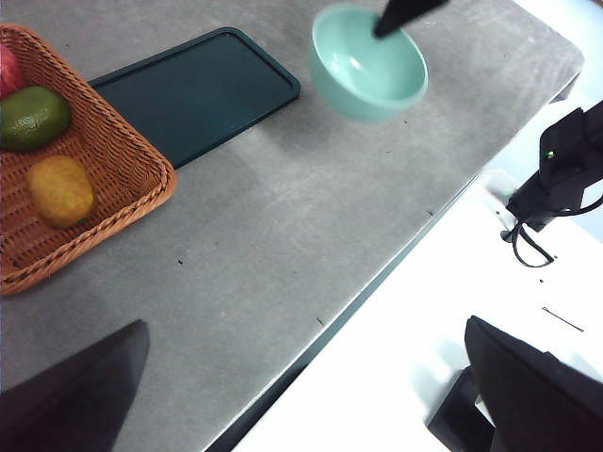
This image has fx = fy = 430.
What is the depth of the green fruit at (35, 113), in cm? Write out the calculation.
Real size ≈ 6.4 cm
Edges: (35, 86), (35, 149)
Size in pixels = 149 − 86 = 63 px
Distance from the camera = focal length × real size ÷ size in pixels = 430 × 6.4 ÷ 63 = 43.7 cm
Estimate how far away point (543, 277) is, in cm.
54.0
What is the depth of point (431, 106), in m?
0.669
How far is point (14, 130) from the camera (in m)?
0.421
